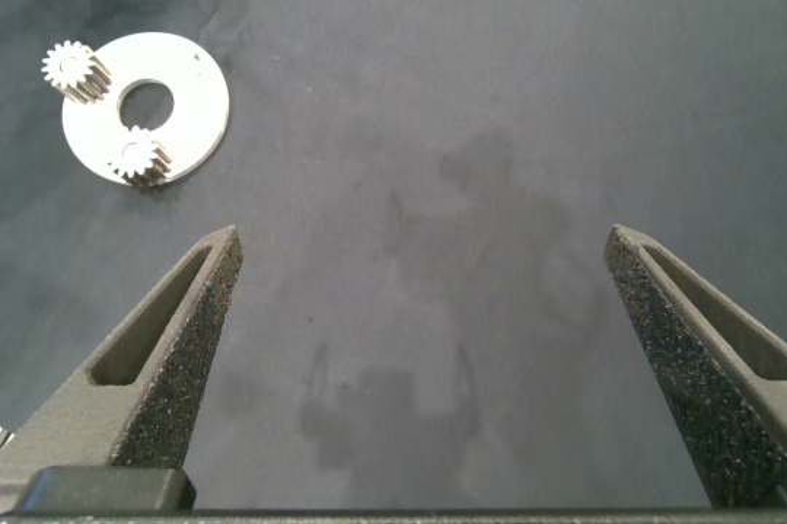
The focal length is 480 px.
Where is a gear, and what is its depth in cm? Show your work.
Pixel: (76, 72)
Edge pixels: (61, 91), (93, 53)
Size in the image = √((93 - 61)² + (91 - 53)²) = 50 px
True size ≈ 4.0 cm
Distance = focal length × true size / size in the image = 480 × 4.0 / 50 = 38.4 cm
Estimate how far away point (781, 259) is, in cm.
37.4
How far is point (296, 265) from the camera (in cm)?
37.5
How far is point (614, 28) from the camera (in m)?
0.41
